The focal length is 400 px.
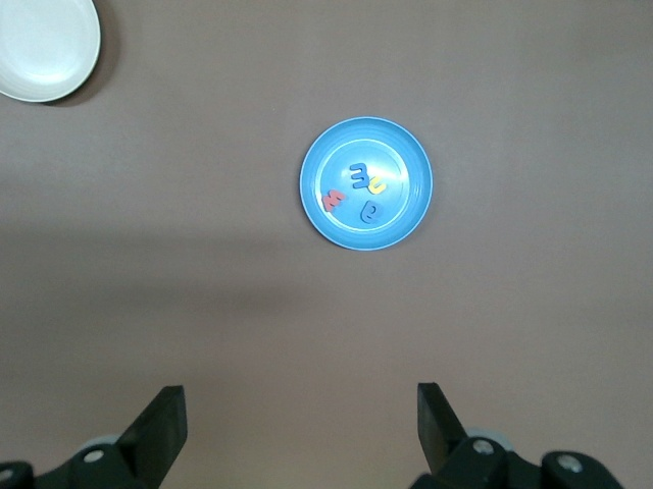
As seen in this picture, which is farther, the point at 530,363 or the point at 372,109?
the point at 530,363

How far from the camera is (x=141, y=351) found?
642mm

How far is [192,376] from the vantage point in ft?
2.12

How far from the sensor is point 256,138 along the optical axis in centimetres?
59.9

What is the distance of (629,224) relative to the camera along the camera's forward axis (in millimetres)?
617

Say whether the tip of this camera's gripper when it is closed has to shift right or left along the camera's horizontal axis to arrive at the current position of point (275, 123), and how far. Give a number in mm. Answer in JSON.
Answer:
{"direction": "left", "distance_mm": 69}

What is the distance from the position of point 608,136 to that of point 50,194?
0.87 m

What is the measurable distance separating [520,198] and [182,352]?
0.59 m

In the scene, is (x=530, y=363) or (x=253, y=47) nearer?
(x=253, y=47)

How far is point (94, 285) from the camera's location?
0.63 metres

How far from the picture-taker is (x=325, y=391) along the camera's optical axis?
25.66 inches

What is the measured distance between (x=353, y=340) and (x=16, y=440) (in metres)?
0.59

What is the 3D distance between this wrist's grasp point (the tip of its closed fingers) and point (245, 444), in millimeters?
585

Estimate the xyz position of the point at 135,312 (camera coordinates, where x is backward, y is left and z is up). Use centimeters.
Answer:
(-63.3, 31.2, -10.7)

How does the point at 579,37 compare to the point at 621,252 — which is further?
the point at 621,252

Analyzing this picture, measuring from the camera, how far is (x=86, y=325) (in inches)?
25.03

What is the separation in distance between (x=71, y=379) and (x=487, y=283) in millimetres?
697

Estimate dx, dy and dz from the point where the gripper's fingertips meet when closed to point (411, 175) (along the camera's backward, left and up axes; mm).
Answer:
(-435, -137, 167)

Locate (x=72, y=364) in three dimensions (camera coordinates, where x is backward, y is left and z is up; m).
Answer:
(-0.644, 0.421, -0.195)

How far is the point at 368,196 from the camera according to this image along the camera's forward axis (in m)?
0.61

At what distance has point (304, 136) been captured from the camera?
599 millimetres

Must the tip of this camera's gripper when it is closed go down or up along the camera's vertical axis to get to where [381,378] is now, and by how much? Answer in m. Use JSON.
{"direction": "down", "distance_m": 0.159}

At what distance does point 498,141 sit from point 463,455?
587 millimetres

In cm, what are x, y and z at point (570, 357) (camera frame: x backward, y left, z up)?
(-64.6, -40.0, -18.4)

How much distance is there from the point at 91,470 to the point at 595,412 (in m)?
0.79
